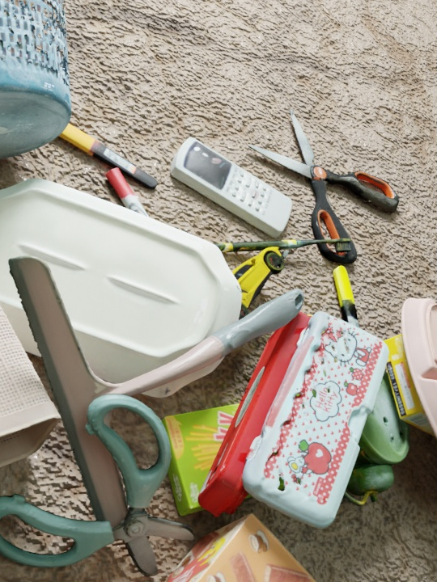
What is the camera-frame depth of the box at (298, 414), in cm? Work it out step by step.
Edge pixels: (319, 312), (234, 509)
Physical size across the view ≈ 18.9 cm
Size in pixels = √((319 - 234)² + (509 - 312)²) = 215 px
Focal length ≈ 740 px
Distance from the camera = focal length × physical size / size in pixels = 740 × 18.9 / 215 = 65.1 cm
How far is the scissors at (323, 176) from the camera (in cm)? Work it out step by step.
Edge pixels: (250, 145), (356, 252)
Physical size across the view ≈ 19.0 cm
Size in pixels = √((356 - 250)² + (252 - 145)²) = 151 px
Distance from the camera = focal length × physical size / size in pixels = 740 × 19.0 / 151 = 93.1 cm
